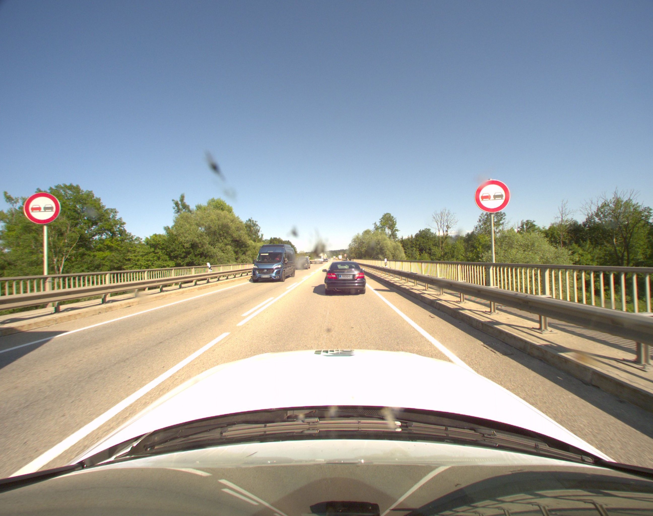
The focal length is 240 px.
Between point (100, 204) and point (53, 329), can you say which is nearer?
point (53, 329)

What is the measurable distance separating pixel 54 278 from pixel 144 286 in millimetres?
33930

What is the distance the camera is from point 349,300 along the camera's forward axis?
29.0ft

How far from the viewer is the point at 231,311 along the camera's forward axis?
731cm

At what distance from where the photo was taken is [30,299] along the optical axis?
5.91 metres

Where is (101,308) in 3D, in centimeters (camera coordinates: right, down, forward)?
(-695, 156, 738)

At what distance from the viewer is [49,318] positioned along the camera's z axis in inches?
241

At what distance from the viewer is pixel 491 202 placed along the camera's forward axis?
7253 millimetres

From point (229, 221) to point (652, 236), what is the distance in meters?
67.5

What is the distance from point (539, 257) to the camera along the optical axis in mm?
23283

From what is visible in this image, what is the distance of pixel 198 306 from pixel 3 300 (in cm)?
398

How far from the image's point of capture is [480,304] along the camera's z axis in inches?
253

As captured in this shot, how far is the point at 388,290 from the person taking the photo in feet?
36.3

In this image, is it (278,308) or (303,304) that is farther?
(303,304)

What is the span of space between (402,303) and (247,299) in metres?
5.70

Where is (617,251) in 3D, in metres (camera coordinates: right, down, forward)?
(50.15, -0.97, 42.72)

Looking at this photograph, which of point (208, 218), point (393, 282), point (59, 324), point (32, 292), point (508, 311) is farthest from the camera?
point (208, 218)

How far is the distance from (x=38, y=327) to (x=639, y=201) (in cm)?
9722

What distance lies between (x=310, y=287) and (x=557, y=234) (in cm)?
8389

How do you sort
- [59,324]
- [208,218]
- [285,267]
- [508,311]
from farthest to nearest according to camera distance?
1. [208,218]
2. [285,267]
3. [59,324]
4. [508,311]

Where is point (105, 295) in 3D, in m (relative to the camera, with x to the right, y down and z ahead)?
(-7.49, 1.27, 8.12)

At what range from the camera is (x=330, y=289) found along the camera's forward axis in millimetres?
9225

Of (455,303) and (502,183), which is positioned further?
(502,183)
